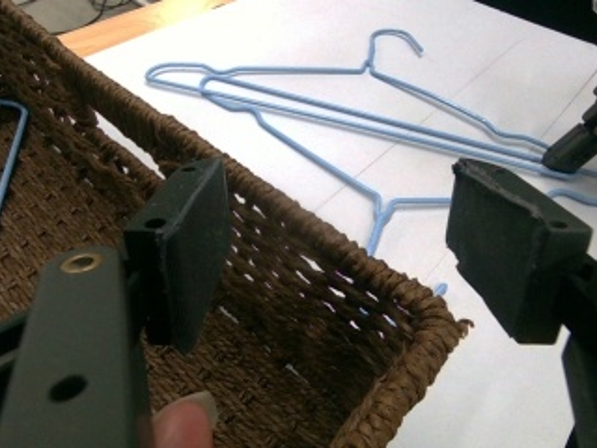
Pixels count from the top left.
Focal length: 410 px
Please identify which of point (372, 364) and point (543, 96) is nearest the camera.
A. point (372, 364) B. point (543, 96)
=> A.
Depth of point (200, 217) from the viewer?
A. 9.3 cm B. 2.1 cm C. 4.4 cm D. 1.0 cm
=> A.
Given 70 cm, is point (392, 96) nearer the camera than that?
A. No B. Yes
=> B.
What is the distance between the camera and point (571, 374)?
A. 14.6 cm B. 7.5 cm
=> B.
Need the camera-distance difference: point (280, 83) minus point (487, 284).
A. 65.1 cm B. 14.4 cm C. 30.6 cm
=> C.
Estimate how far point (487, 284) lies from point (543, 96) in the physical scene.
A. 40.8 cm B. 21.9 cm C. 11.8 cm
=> A.
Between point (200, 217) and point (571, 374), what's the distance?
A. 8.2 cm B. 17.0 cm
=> A.
